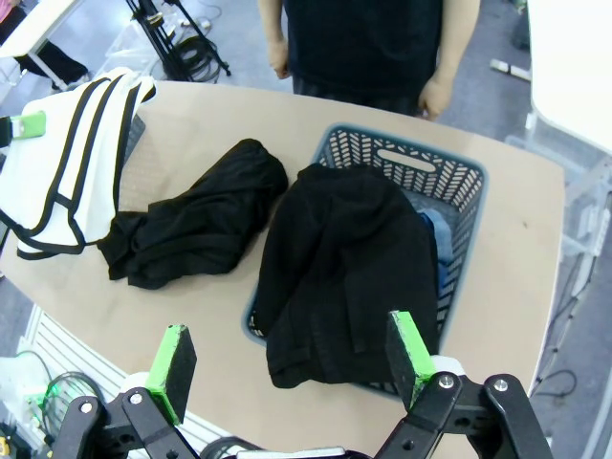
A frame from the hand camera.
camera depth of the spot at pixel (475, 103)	61in
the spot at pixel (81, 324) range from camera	22in
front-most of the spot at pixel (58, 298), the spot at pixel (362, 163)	the spot at pixel (362, 163)
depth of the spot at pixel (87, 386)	27in
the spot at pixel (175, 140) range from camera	26in
